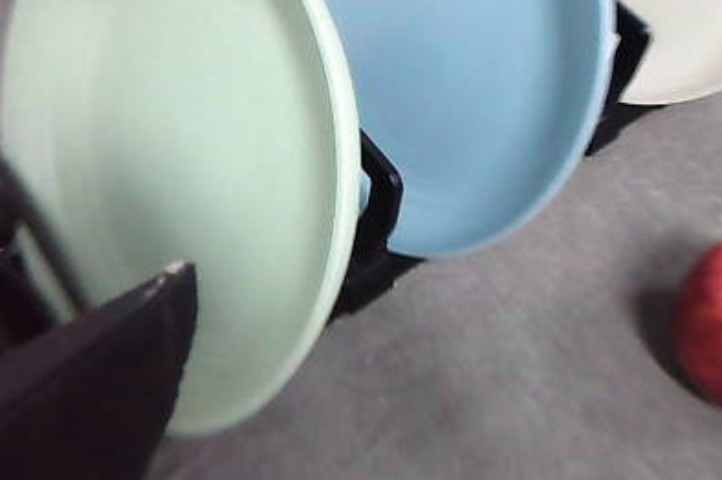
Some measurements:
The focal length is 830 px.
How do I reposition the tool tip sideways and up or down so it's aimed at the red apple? 9.7 centimeters right, 13.4 centimeters down
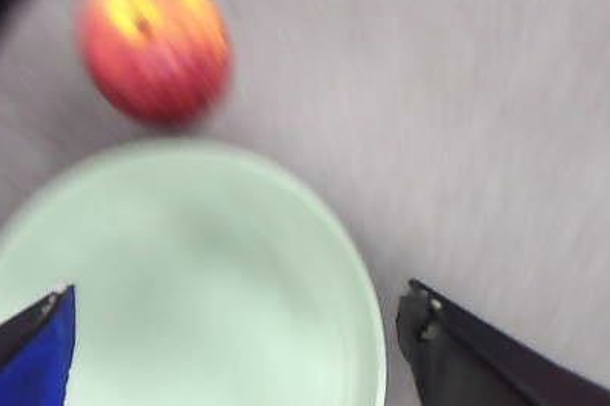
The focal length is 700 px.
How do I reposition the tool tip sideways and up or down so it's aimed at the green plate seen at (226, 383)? 0.6 centimeters left, 13.3 centimeters down
